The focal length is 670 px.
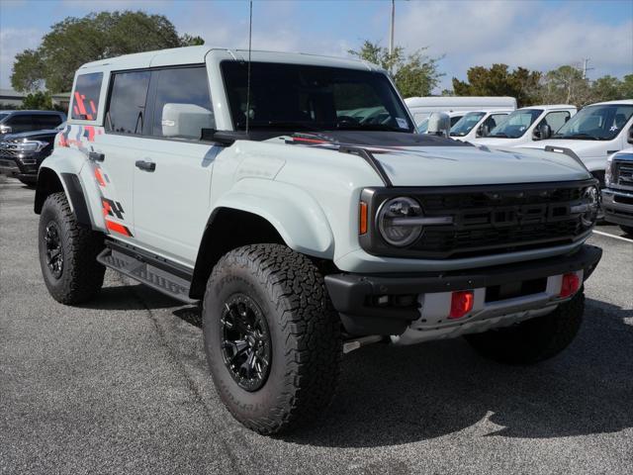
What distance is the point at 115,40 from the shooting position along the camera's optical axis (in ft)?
190

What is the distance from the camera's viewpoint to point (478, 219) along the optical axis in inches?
118

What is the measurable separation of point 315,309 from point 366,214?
0.48 m

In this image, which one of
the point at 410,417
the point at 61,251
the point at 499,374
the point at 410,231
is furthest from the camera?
the point at 61,251

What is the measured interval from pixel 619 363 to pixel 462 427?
1.49 metres

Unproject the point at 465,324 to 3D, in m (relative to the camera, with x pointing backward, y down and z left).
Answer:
(-3.09, 0.40, -0.69)

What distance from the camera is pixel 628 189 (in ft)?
27.8

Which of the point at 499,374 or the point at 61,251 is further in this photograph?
the point at 61,251

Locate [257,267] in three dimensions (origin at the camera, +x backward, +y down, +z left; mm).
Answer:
(-3074, 139, 271)

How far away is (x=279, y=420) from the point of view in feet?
10.0

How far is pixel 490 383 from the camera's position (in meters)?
3.92

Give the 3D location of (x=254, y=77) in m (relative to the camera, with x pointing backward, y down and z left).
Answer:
(-4.08, -0.98, 0.38)

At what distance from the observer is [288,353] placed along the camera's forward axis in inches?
115

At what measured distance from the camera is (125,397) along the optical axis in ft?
11.9

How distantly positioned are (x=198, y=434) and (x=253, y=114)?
72.4 inches

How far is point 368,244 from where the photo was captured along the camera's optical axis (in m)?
2.79

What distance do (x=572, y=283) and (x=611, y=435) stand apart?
30.0 inches

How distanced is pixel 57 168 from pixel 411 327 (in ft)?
11.1

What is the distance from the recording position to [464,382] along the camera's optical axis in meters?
3.93

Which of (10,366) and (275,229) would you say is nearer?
(275,229)

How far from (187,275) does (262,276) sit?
1093 millimetres

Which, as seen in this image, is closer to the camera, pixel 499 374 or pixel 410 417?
pixel 410 417

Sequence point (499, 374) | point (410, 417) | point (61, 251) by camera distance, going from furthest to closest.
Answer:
1. point (61, 251)
2. point (499, 374)
3. point (410, 417)
